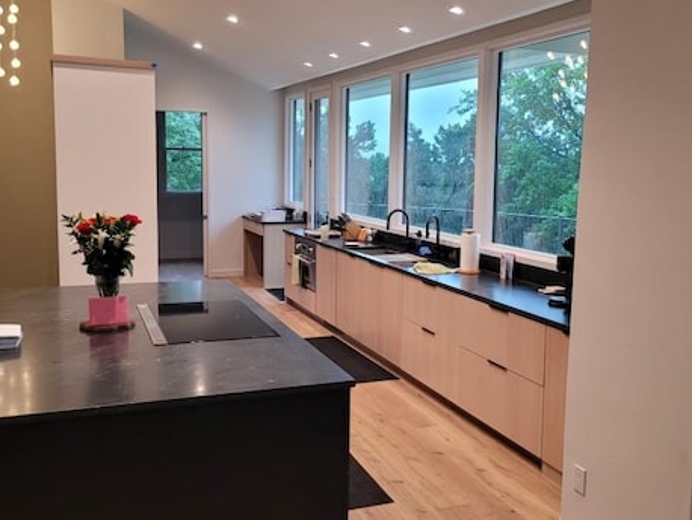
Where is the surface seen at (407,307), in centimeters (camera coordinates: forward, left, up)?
(471, -43, -33)

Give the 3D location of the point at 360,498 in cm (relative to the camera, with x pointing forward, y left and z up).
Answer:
(319, -7, -111)

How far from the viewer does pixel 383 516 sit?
302 cm

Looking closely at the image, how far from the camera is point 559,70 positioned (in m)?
4.16

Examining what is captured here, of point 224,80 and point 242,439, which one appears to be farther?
point 224,80

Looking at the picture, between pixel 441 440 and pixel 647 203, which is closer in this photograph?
pixel 647 203

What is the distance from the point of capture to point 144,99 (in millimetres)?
5779

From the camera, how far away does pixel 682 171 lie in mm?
2064

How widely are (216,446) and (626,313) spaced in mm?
1441

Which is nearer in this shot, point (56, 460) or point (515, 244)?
point (56, 460)

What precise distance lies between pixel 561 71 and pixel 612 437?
2.54 m

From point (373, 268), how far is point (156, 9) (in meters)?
3.54

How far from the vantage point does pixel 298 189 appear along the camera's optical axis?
30.0 ft

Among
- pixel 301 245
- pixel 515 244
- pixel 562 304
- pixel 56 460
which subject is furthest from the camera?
pixel 301 245

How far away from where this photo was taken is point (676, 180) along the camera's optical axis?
6.85ft

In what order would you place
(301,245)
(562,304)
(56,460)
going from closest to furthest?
(56,460) < (562,304) < (301,245)

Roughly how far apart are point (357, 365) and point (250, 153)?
464 cm

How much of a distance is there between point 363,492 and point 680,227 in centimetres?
193

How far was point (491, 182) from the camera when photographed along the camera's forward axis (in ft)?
15.8

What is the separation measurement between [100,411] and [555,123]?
3.24 m

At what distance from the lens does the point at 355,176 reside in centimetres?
730

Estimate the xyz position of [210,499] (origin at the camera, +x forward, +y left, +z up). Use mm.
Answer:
(2236, 436, -776)

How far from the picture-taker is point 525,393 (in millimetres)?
3405
